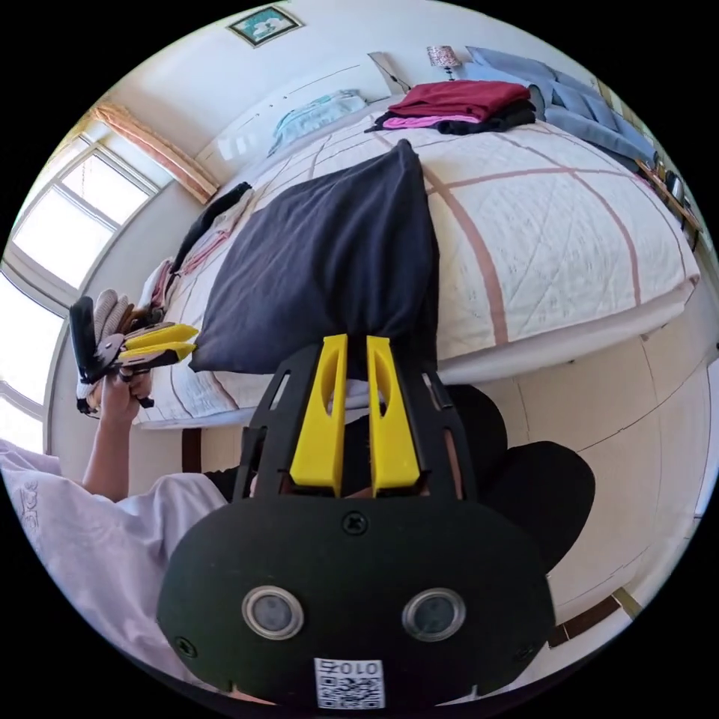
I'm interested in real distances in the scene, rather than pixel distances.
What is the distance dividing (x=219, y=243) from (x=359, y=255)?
1.914ft

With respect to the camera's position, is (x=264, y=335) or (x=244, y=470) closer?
(x=244, y=470)

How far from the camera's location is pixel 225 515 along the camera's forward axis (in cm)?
4.3

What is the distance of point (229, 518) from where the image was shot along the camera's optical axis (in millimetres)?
42

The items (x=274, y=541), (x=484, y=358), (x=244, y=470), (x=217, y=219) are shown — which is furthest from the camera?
(x=217, y=219)

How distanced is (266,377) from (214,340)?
8.9 centimetres

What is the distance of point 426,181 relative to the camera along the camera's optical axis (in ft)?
0.662

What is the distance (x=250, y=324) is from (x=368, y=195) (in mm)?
193

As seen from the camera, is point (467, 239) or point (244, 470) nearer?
point (244, 470)

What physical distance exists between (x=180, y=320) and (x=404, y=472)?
0.626 m

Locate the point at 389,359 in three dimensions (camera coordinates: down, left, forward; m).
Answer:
(-0.003, -0.015, 0.101)

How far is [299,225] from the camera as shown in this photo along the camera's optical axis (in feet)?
0.758

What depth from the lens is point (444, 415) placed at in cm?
7.6

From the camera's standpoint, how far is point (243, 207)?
0.502 m

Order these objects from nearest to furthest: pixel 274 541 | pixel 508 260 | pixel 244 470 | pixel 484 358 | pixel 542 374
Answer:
pixel 274 541 < pixel 244 470 < pixel 508 260 < pixel 484 358 < pixel 542 374

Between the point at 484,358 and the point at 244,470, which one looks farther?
the point at 484,358

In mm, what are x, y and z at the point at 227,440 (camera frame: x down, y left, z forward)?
(477, 835, 1147)

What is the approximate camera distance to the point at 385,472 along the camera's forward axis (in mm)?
61

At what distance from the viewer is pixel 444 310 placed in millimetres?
182

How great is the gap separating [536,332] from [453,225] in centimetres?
13.6

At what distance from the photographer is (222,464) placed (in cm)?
111.2

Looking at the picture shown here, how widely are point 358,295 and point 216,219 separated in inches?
24.77

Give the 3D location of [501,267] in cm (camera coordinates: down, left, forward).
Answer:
(-8.9, -13.1, 15.2)
